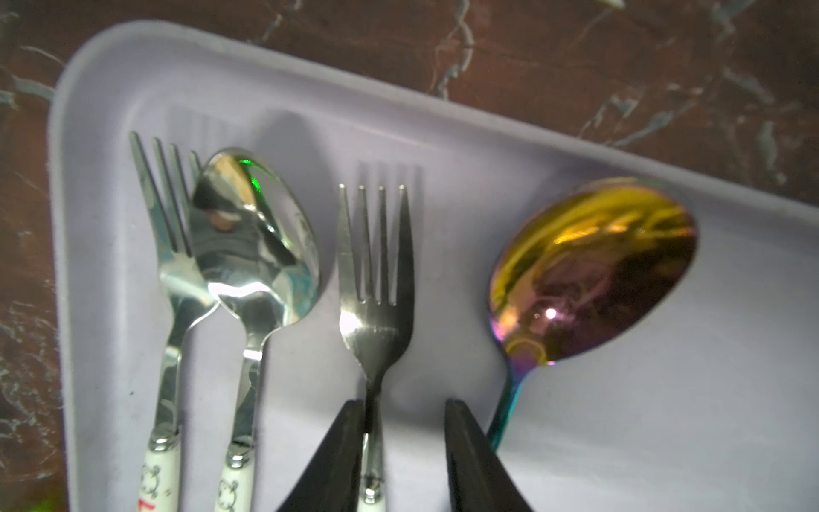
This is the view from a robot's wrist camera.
The white handle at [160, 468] lands on which side, left or right, if the image is flipped side-to-side?
right

If you covered the half of the photo that does show the white handle, which half would stay visible, left or right?
right

